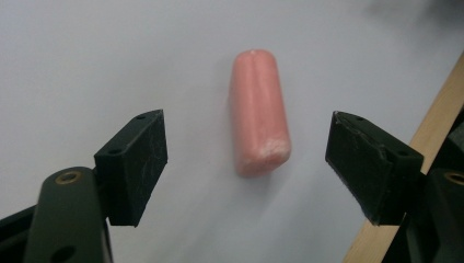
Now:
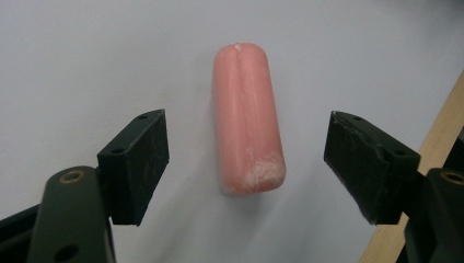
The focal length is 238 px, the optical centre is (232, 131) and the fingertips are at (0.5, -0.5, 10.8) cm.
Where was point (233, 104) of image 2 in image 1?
[250, 95]
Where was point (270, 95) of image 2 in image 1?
[279, 90]
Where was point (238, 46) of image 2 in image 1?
[253, 51]
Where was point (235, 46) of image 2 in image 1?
[251, 51]
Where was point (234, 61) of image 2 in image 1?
[250, 63]
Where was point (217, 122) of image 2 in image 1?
[235, 110]
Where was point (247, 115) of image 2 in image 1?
[260, 104]
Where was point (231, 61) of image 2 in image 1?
[247, 63]
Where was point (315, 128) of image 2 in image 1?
[318, 125]
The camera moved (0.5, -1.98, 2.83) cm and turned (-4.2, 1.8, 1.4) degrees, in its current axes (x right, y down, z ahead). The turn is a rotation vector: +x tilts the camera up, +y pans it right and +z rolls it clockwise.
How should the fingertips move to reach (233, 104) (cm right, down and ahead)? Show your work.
Match in image 1: (250, 95)
Lens distortion: small
Without the rotation = (250, 95) rotated by (4.2, -1.8, -1.4) degrees = (242, 77)
Shift in y = 77 - 104 = -27 px
Pixels from centre = 77 - 131 = -54 px
Depth = (focal length · move down - pixels from centre · move ahead) / shift = (238 · (-1.98) - (-54) · 2.83) / (-27) = (-471.24 - (-152.82)) / (-27) = -318.42 / (-27) = 11.8 cm
Right of the camera = (x - centre x) · depth / focal length = (233 - 232) · 11.8 / 238 = 0.0 cm
Down from the camera = (y - centre y) · depth / focal length = (104 - 131) · 11.8 / 238 = -1.3 cm
From the fingertips = (right, down, depth) - fingertips = (0.0, -1.3, 11.8) - (0.5, -0.5, 10.8) = (-0.5, -0.8, 1.0) cm
Between the fingers? maybe
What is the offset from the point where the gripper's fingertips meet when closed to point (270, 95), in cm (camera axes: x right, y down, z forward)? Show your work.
Match in image 1: (279, 90)
Lens distortion: small
Without the rotation = (279, 90) rotated by (4.2, -1.8, -1.4) degrees = (271, 71)
Shift in y = 71 - 95 = -24 px
Pixels from centre = 71 - 131 = -60 px
Depth = (focal length · move down - pixels from centre · move ahead) / shift = (238 · (-1.98) - (-60) · 2.83) / (-24) = (-471.24 - (-169.8)) / (-24) = -301.44 / (-24) = 12.6 cm
Right of the camera = (x - centre x) · depth / focal length = (270 - 232) · 12.6 / 238 = 2.0 cm
Down from the camera = (y - centre y) · depth / focal length = (95 - 131) · 12.6 / 238 = -1.9 cm
From the fingertips = (right, down, depth) - fingertips = (2.0, -1.9, 12.6) - (0.5, -0.5, 10.8) = (1.5, -1.4, 1.8) cm
Between the fingers? no
